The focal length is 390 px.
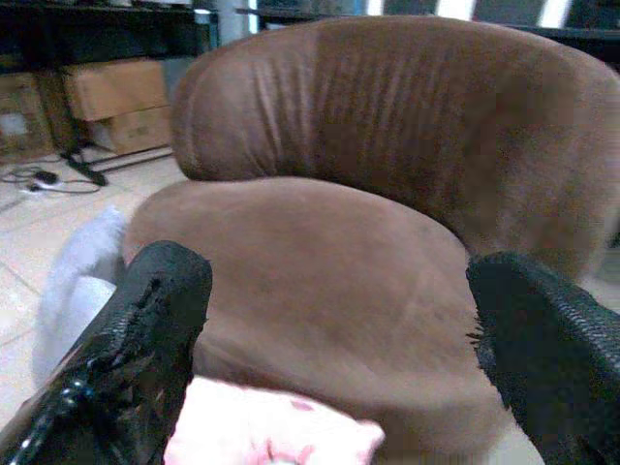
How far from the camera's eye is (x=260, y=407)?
0.46 m

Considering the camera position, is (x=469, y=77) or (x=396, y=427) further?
(x=469, y=77)

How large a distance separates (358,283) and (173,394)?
1.624ft

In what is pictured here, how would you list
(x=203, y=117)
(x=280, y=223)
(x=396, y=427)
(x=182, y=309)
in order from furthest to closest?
(x=203, y=117) > (x=280, y=223) > (x=396, y=427) > (x=182, y=309)

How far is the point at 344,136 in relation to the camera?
0.89 metres

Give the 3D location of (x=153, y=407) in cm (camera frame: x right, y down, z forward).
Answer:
(-2.7, 3.1, 6.8)

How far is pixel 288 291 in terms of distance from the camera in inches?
21.30

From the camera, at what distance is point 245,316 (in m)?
0.52

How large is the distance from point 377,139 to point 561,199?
1.370ft

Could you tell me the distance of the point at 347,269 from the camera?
582 millimetres

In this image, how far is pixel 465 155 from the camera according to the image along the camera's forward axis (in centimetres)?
72.6

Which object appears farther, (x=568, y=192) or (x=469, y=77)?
(x=469, y=77)

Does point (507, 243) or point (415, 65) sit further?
point (415, 65)

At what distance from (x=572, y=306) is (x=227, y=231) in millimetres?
612

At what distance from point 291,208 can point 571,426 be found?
683mm

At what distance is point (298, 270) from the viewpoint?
57.2 cm

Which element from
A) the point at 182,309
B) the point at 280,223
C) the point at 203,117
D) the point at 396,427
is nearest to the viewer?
the point at 182,309

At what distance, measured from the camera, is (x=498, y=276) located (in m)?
0.09

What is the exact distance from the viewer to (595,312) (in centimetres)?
6.7

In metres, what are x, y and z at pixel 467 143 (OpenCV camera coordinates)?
(0.287, -0.155, 0.727)

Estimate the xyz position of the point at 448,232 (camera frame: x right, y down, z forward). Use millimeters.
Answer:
(264, 8, 765)

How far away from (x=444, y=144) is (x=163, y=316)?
0.77 m

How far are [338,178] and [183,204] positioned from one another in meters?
0.36
